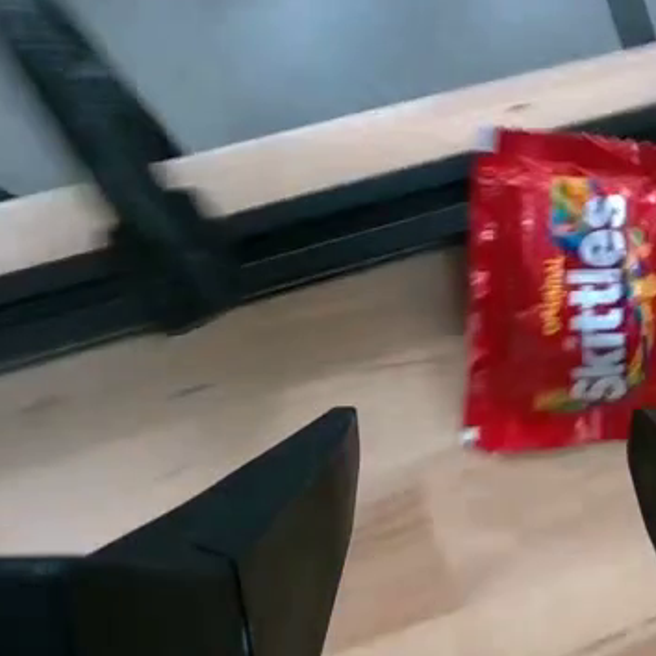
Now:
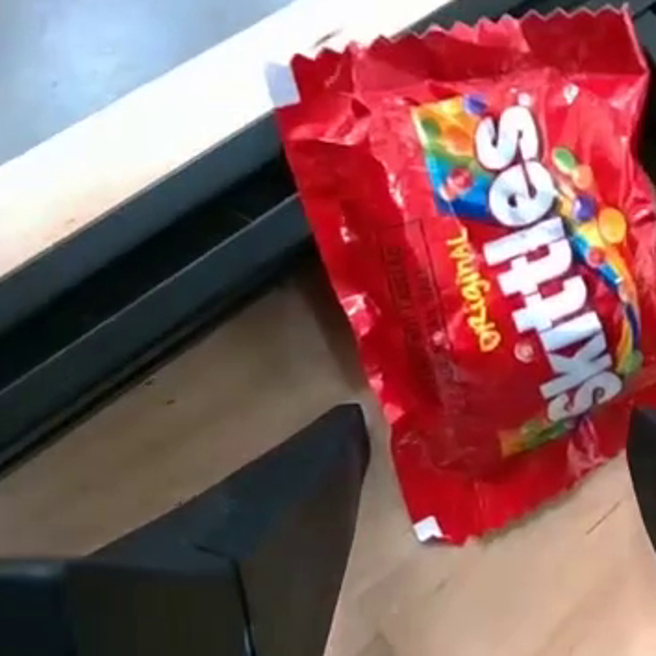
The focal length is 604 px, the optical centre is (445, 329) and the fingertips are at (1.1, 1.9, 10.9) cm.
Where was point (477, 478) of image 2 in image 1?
[513, 416]
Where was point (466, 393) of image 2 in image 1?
[524, 357]
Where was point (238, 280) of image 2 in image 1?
[412, 242]
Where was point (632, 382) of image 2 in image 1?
[634, 392]
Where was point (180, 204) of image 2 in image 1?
[402, 188]
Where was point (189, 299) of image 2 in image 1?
[381, 244]
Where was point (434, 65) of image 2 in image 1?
[576, 155]
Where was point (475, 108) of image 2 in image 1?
[593, 187]
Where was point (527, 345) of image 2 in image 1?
[572, 340]
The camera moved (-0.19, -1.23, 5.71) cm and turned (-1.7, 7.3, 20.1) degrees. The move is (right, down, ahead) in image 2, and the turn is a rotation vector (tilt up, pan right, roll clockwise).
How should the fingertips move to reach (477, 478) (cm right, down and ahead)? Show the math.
Same point in image 1: (513, 416)
Lens distortion: small
Corrected for the turn = (513, 416) rotated by (1.7, -7.3, -20.1) degrees = (460, 382)
Parallax in y = 382 - 478 = -96 px
Pixels from centre = 382 - 329 = 53 px
Depth = (focal length * move down - pixels from centre * move ahead) / parallax = (604 * (-1.23) - 53 * 5.71) / (-96) = (-742.92 - 302.63) / (-96) = -1045.55 / (-96) = 10.9 cm
Right of the camera = (x - centre x) * depth / focal length = (477 - 445) * 10.9 / 604 = 0.6 cm
Down from the camera = (y - centre y) * depth / focal length = (478 - 329) * 10.9 / 604 = 2.7 cm
From the fingertips = (right, down, depth) - fingertips = (0.6, 2.7, 10.9) - (1.1, 1.9, 10.9) = (-0.5, 0.8, 0.0) cm
Between the fingers? yes
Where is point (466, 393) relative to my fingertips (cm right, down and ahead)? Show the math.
Same point in image 1: (524, 357)
Lens distortion: small
Corrected for the turn = (524, 357) rotated by (1.7, -7.3, -20.1) degrees = (450, 324)
Parallax in y = 324 - 393 = -69 px
Pixels from centre = 324 - 329 = -5 px
Depth = (focal length * move down - pixels from centre * move ahead) / parallax = (604 * (-1.23) - (-5) * 5.71) / (-69) = (-742.92 - (-28.55)) / (-69) = -714.37 / (-69) = 10.4 cm
Right of the camera = (x - centre x) * depth / focal length = (466 - 445) * 10.4 / 604 = 0.4 cm
Down from the camera = (y - centre y) * depth / focal length = (393 - 329) * 10.4 / 604 = 1.1 cm
From the fingertips = (right, down, depth) - fingertips = (0.4, 1.1, 10.4) - (1.1, 1.9, 10.9) = (-0.7, -0.8, -0.5) cm
Between the fingers? yes
